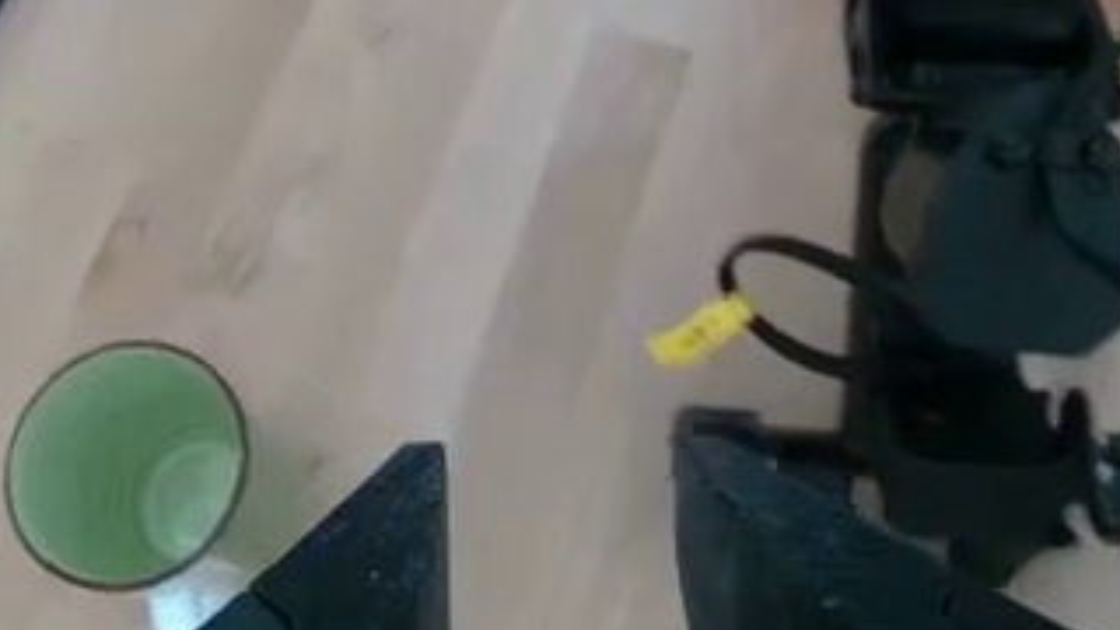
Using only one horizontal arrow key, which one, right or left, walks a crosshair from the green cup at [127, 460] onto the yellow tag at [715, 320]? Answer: Right
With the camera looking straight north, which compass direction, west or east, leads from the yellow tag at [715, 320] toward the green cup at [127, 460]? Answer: West
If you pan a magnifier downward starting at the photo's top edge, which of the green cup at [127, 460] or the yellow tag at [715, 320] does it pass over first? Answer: The yellow tag
